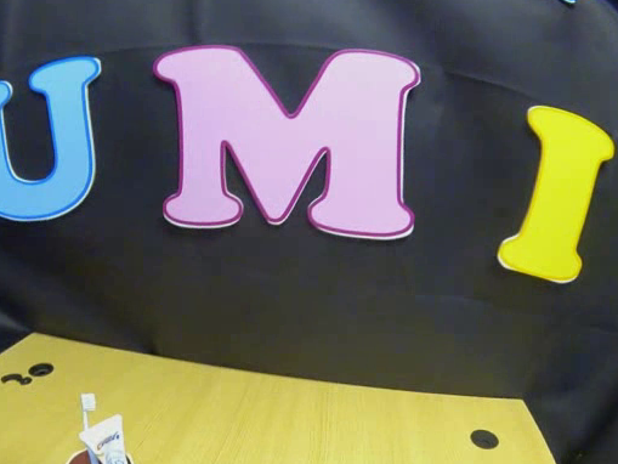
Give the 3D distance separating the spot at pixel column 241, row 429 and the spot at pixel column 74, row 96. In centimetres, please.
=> A string stretched from the spot at pixel column 241, row 429 to the spot at pixel column 74, row 96 would measure 64.3 centimetres.
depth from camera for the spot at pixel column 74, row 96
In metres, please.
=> The spot at pixel column 74, row 96 appears at a camera distance of 0.507 metres.
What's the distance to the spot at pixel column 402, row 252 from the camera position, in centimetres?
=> From where the picture was taken, the spot at pixel column 402, row 252 is about 57.5 centimetres away.
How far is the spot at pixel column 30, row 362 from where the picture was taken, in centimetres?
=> The spot at pixel column 30, row 362 has a depth from the camera of 60.2 centimetres.
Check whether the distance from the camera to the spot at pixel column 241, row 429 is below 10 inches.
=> no
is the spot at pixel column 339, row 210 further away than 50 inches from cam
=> no
